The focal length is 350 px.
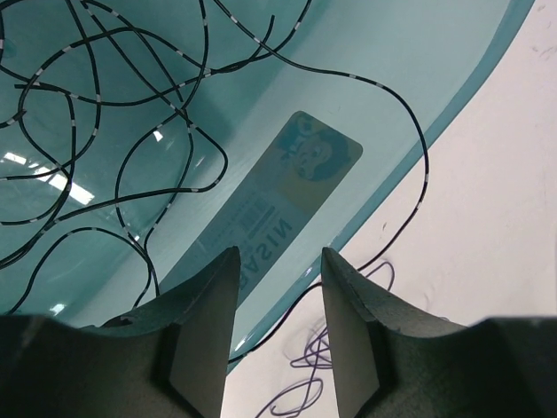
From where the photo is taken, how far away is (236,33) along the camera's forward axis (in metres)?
0.173

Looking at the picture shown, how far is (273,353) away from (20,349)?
0.947 ft

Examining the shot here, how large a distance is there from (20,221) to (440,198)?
29.7cm

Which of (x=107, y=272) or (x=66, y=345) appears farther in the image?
(x=107, y=272)

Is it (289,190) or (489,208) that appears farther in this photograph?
(489,208)

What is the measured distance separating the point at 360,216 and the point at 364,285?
0.171 m

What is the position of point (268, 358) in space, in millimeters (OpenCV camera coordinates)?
(-9, 130, 299)

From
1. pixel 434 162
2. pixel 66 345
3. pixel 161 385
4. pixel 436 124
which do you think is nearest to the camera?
pixel 66 345

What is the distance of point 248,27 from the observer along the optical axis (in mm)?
175

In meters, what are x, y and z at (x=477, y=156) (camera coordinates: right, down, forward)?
(0.171, -0.045, 0.296)

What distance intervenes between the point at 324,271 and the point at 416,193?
173 millimetres

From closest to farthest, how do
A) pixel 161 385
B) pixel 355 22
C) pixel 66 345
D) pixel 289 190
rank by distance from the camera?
pixel 66 345
pixel 161 385
pixel 289 190
pixel 355 22

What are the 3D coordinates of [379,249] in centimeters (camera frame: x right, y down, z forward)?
(8.6, 3.5, 29.5)

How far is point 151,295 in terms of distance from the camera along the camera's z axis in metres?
0.220

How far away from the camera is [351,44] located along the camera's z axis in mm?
199

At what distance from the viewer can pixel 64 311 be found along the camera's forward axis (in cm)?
20.0

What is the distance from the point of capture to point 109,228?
19.0 centimetres

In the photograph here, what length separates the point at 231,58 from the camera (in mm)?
177

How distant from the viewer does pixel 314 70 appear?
0.198 m

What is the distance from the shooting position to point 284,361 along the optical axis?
0.310 m

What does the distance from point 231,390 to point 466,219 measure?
26.9cm

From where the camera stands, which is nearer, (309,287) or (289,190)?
(289,190)

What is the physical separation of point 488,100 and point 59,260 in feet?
1.038
